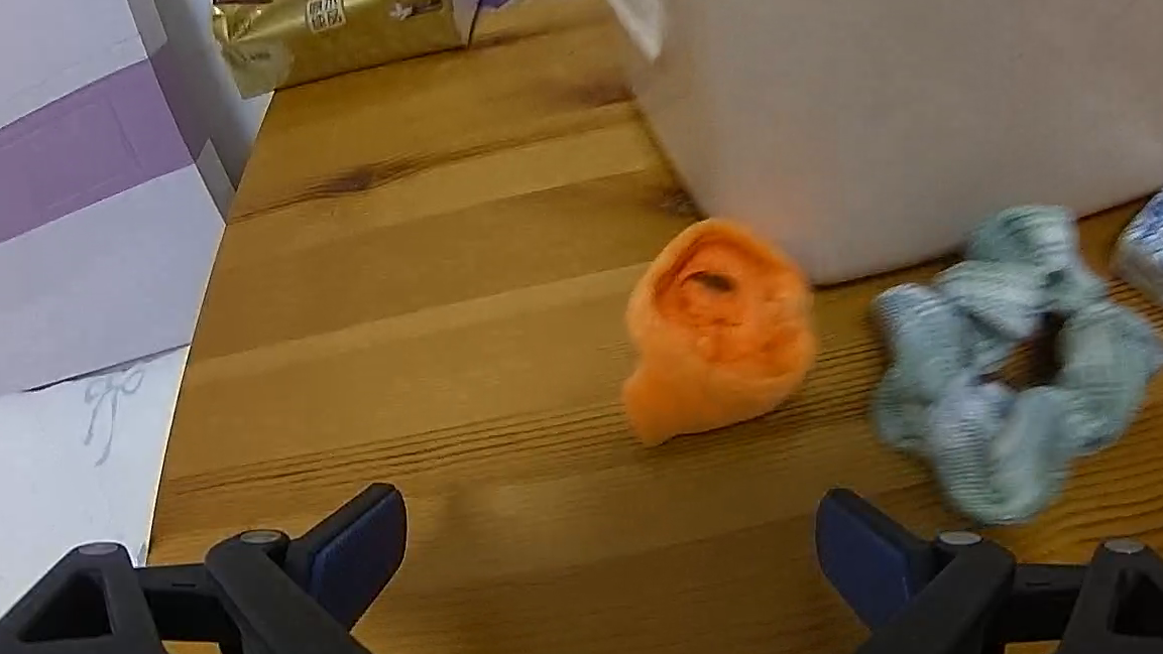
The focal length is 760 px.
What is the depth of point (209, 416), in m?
0.226
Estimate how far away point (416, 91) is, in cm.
34.5
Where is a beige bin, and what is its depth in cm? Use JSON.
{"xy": [901, 7], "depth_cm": 14.1}
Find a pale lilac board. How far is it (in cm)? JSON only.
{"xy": [15, 221], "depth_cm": 49.0}
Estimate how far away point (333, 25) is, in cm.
34.5
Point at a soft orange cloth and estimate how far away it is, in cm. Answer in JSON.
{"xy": [721, 330], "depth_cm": 19.7}
